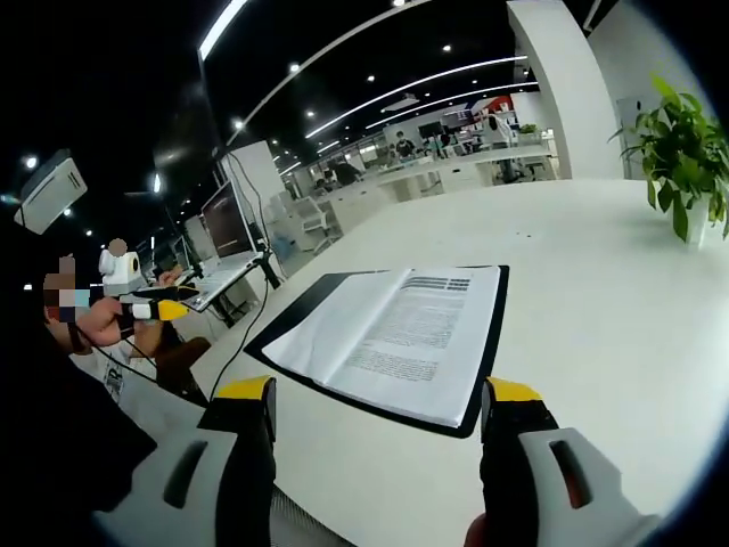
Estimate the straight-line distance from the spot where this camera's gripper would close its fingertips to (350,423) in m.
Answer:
0.16

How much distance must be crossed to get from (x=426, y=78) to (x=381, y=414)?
18.260 feet

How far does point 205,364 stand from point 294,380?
1.095 feet

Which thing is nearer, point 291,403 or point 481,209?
point 291,403

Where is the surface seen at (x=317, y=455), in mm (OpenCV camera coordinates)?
(-63, 199, 213)

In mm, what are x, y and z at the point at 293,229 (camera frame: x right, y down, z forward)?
(-1302, -798, 3706)

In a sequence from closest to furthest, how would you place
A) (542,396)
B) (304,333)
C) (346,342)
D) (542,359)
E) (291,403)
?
(542,396)
(542,359)
(291,403)
(346,342)
(304,333)

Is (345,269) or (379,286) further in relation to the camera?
(345,269)

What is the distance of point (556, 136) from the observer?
1789 millimetres

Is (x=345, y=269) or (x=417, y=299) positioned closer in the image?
(x=417, y=299)

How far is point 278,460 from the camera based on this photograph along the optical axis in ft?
0.69

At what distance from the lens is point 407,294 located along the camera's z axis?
1.386ft

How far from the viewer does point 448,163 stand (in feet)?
8.02

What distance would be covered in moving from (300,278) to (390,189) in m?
2.48

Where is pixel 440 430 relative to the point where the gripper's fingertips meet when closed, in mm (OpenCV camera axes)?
(63, 89, 74)

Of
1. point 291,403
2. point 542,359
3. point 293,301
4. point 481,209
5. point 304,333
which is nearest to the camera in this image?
point 542,359

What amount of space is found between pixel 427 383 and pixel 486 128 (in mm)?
4800

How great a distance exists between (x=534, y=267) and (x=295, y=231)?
373.5 centimetres

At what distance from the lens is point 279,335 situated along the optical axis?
18.75 inches

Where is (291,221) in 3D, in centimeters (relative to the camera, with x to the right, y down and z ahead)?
(-132.8, -92.0, 364.7)

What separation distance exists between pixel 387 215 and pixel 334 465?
3.247ft

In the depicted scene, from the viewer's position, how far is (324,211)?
11.017 feet

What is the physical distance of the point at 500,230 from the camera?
20.90 inches

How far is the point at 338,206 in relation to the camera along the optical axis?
9.821 ft

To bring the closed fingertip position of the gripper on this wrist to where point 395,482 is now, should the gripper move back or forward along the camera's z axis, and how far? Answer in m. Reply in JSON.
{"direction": "forward", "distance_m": 0.038}

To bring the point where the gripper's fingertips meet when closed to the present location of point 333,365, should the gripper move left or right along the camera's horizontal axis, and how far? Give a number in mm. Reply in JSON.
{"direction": "left", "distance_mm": 62}

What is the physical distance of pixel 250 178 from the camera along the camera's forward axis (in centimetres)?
390.3
